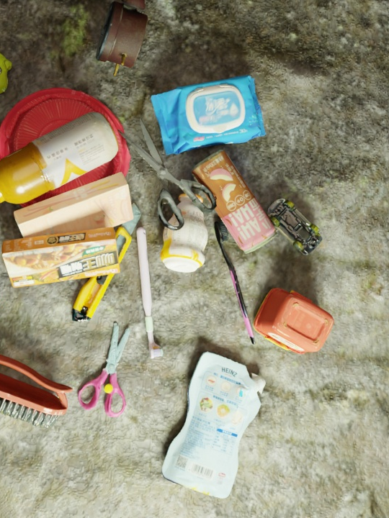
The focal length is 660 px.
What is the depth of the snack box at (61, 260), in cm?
90.5
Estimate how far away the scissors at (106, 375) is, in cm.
94.6
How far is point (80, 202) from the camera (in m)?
0.898
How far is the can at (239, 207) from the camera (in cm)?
94.9
